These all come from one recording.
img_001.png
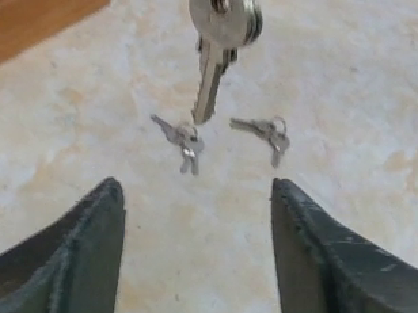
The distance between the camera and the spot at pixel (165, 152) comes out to 35.2 centimeters.
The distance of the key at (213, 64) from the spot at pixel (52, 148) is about 22.6 centimeters.
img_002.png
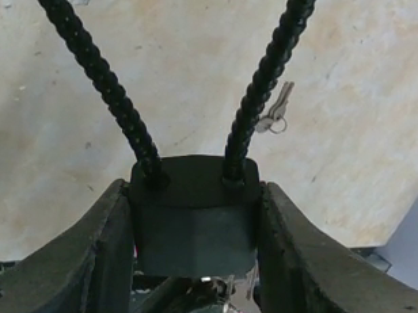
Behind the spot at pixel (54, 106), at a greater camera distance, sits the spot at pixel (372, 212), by 37.3 centimeters.
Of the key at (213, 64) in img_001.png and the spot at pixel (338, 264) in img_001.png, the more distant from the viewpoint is the key at (213, 64) in img_001.png.
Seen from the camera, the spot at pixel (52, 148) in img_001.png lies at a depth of 33.7 centimeters.
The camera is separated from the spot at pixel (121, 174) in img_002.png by 33.9 centimeters.
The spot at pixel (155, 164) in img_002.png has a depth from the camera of 12.9 centimeters.
